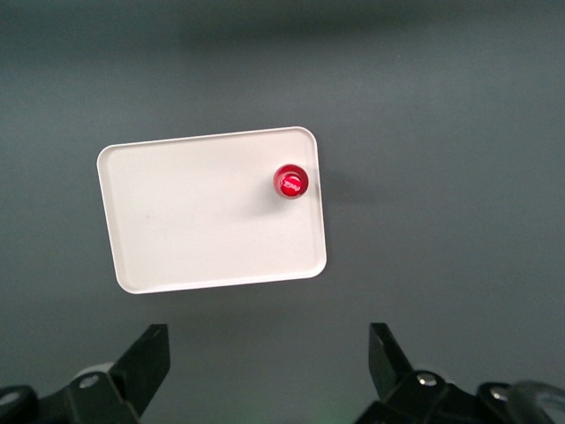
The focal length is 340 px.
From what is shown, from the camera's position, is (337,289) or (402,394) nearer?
(402,394)

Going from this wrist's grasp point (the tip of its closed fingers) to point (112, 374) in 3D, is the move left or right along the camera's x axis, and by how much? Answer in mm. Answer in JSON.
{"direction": "left", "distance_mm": 45}

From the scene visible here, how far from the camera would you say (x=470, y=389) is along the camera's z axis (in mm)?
656

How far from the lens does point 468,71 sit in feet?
1.894

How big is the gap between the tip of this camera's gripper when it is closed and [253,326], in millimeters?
506

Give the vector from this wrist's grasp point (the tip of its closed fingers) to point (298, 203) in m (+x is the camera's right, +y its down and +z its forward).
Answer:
(0.031, -0.069, 0.448)

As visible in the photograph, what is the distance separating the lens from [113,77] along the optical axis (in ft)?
1.873

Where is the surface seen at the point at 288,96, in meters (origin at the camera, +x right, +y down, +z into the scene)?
(0.003, -0.197, 0.579)

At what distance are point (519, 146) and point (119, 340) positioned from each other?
80.9 centimetres

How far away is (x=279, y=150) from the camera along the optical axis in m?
0.591

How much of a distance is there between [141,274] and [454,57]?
2.188ft

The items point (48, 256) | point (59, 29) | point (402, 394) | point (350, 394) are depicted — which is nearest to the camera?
point (402, 394)

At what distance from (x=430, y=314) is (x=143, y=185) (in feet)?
1.882

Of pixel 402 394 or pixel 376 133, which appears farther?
pixel 376 133

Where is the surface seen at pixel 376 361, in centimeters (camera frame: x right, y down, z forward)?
(3.3, 5.5, 12.4)

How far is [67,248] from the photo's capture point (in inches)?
23.95

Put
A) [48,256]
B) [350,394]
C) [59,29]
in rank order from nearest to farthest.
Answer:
[59,29] < [48,256] < [350,394]

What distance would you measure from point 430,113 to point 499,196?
0.197m

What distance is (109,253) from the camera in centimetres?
61.0

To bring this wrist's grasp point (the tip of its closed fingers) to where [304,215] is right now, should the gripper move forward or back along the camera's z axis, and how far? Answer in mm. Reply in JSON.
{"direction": "forward", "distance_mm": 451}

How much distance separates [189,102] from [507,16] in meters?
0.555

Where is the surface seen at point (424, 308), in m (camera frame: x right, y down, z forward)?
(0.257, 0.180, 0.632)

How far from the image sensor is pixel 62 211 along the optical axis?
59.9cm

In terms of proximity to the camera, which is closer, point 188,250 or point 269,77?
point 269,77

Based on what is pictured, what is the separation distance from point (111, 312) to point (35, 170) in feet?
0.933

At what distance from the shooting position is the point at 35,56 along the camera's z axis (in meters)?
0.565

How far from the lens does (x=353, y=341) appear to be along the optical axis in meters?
0.639
